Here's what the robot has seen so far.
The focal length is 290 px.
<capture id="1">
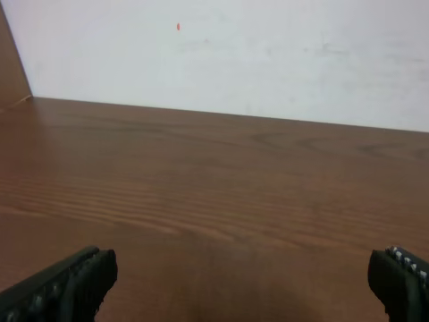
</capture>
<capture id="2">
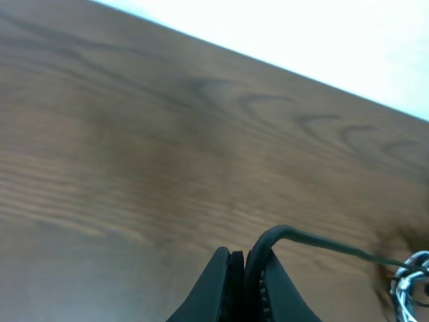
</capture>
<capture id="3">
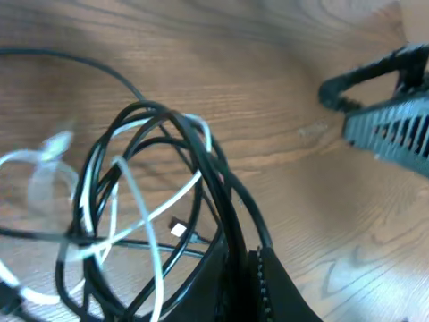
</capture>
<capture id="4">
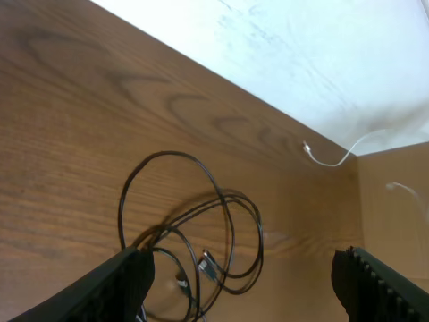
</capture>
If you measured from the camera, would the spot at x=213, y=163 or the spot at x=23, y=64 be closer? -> Closer: the spot at x=23, y=64
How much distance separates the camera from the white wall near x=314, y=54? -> 51 cm.
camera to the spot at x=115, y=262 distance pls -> Its depth is about 8 cm.
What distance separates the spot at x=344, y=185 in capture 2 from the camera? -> It's about 49 cm away.
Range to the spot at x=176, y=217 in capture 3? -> Depth: 33 cm.
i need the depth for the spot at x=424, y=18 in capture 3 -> The depth is 71 cm.
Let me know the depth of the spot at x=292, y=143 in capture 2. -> That's 49 cm.
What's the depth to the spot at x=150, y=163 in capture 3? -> That's 33 cm.
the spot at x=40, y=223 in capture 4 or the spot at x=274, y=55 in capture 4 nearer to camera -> the spot at x=40, y=223 in capture 4
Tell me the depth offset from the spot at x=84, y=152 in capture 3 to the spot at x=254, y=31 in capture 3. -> It's 15 cm deeper.
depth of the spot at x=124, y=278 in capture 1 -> The depth is 28 cm.
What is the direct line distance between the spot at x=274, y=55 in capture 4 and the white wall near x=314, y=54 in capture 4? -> It's about 7 cm.
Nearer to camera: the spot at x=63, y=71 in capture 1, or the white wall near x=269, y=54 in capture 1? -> The white wall near x=269, y=54 in capture 1, it seems.
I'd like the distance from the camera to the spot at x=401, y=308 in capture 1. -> 7 cm or so.
